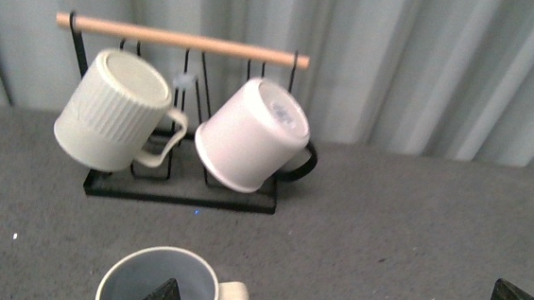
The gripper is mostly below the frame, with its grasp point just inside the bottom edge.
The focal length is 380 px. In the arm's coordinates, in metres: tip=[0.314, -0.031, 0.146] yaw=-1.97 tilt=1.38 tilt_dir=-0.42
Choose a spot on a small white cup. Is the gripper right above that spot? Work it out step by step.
Small white cup: pixel (258, 129)
Spot straight below the gripper: below the image
Offset right in the image ≈ -0.032 m
Offset up in the image ≈ 0.257 m
Image right, in the arm's axes = (cos(yaw), sin(yaw)) = (cos(-1.97), sin(-1.97)) = (-0.389, -0.921)
Image up, in the arm's axes = (-sin(yaw), cos(yaw)) = (0.921, -0.389)
Move = offset right × image right + offset up × image up = -0.032 × (-0.389, -0.921) + 0.257 × (0.921, -0.389) = (0.249, -0.071) m
Goal = tip + move = (0.314, -0.031) + (0.249, -0.071) = (0.563, -0.102) m
Length of the move = √(0.249² + (-0.071)²) = 0.259 m
Lined up (within 0.02 m)? 0.259 ≥ 0.02, so no
